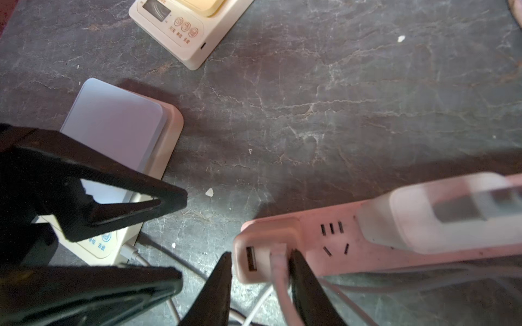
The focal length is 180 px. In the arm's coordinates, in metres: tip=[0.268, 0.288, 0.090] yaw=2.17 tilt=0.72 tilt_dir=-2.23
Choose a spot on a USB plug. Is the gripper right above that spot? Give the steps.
USB plug: at (277, 254)
Where the gripper would land: (261, 260)
Error right in the image ≈ 0.012 m
Error up in the image ≈ 0.007 m
Image right, in the arm's axes = (cos(yaw), sin(yaw)) = (cos(2.17), sin(2.17)) = (-0.564, 0.826)
Image up, in the arm's axes = (-sin(yaw), cos(yaw)) = (-0.826, -0.564)
Move = error right * image right + error up * image up = 0.012 * (-0.564, 0.826) + 0.007 * (-0.826, -0.564) = (-0.013, 0.006) m
Target = tip + move = (0.268, 0.288) + (-0.013, 0.006) = (0.255, 0.294) m
Length of the move = sqrt((-0.013)^2 + 0.006^2) = 0.014 m
Lined up (within 0.02 m)? 0.014 < 0.02, so yes
